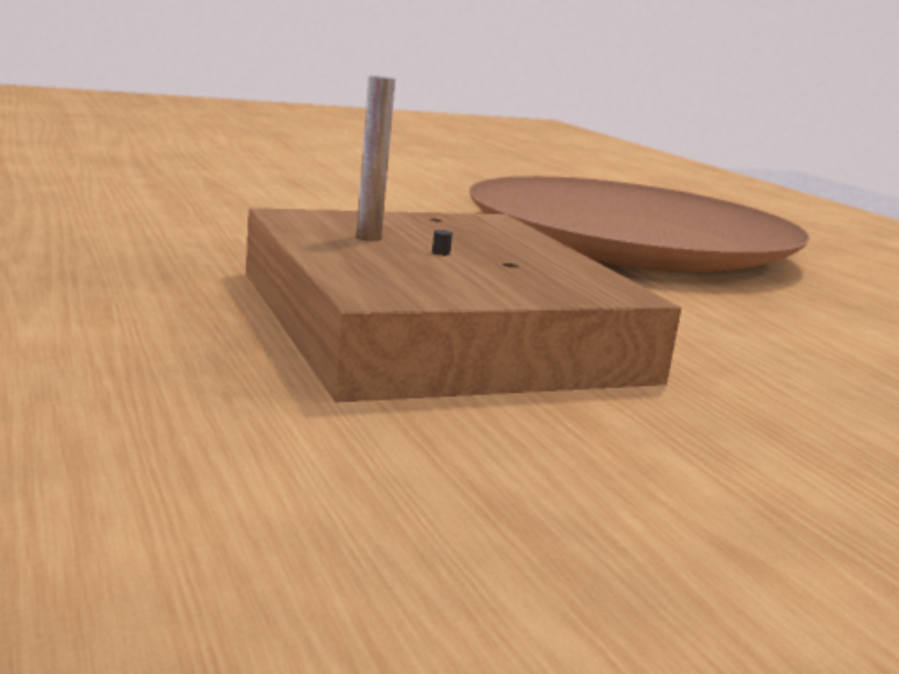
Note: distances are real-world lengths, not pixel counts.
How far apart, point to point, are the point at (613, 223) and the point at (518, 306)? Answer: Around 28.2 centimeters.
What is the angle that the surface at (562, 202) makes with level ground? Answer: Around 23°.
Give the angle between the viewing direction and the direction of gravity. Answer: Around 72°.
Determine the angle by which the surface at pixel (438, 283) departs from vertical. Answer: Around 90°.
